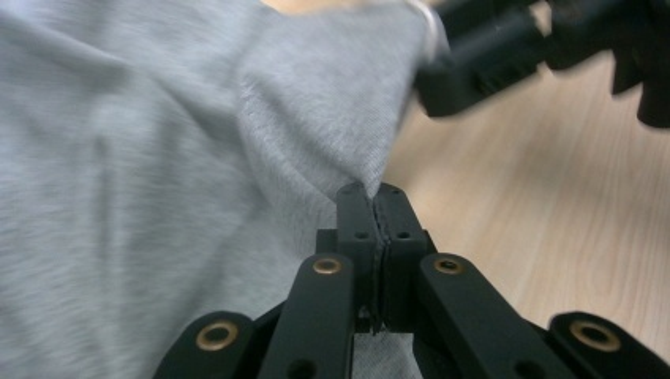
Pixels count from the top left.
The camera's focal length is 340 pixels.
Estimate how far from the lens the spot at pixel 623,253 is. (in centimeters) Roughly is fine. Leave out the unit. 19
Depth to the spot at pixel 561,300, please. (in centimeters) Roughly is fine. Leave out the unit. 16
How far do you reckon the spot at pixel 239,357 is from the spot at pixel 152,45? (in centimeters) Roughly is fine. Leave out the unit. 17
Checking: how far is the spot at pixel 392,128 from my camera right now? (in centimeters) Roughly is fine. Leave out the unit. 11
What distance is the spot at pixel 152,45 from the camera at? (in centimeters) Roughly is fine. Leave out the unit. 17
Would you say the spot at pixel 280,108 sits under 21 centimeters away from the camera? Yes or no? yes
